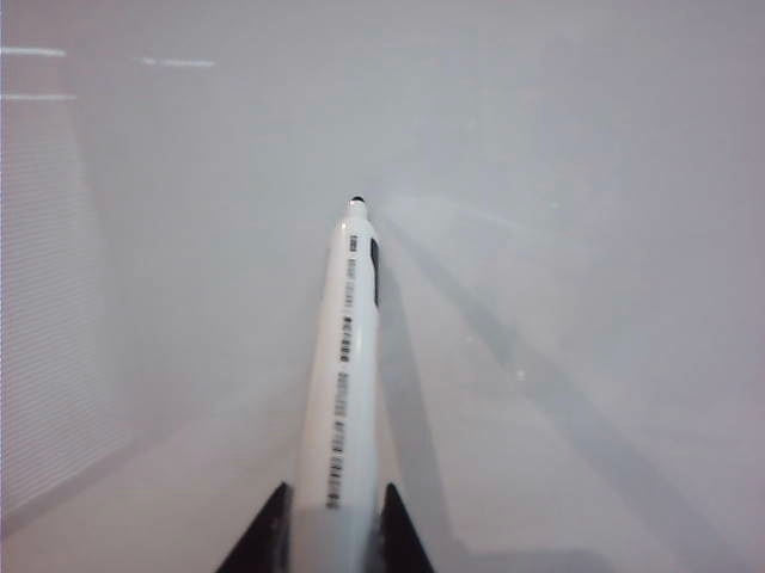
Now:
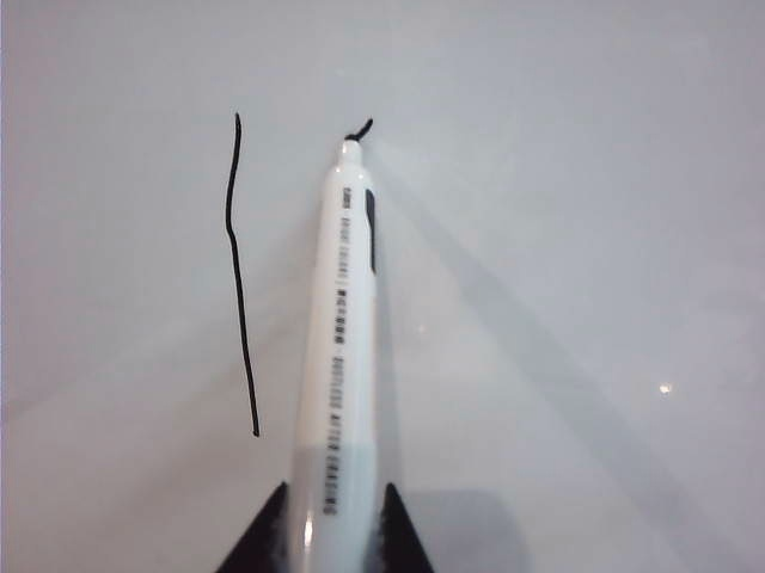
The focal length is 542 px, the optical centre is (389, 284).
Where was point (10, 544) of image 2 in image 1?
out of view
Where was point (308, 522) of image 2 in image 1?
moved
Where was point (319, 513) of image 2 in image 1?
moved
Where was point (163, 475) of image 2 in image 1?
hidden
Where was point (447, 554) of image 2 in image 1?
out of view
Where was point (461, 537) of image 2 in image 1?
out of view
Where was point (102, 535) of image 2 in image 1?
out of view
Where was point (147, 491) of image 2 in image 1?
hidden
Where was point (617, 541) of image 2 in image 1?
out of view
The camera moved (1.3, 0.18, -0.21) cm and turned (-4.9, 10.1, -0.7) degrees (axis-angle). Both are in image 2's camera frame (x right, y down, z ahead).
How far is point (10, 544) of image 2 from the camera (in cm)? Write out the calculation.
Same point in image 1: out of view, so can't triangulate
Depth ≈ 30.4 cm
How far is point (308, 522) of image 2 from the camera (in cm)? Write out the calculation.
Same point in image 1: it moved, so can't triangulate
Depth ≈ 8.6 cm
